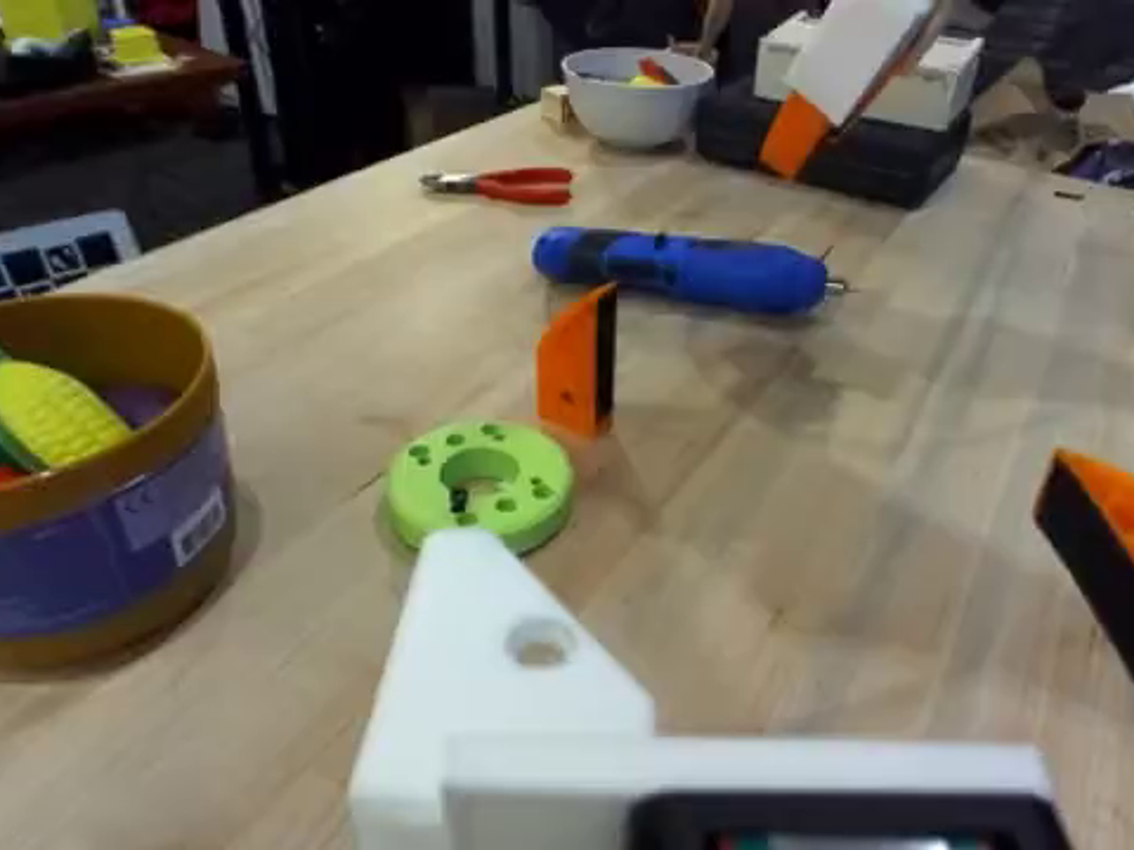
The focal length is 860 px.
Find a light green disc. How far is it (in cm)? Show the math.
Location: (494, 461)
Opposite edges: (388, 487), (572, 487)
Apparent span = 572 - 388 = 184 px
Physical span ≈ 8.6 cm
Distance from the camera = focal length * physical span / apparent span = 860 * 8.6 / 184 = 40.2 cm
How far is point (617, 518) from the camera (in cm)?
42.2
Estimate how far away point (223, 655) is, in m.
0.345
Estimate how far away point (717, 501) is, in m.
0.438
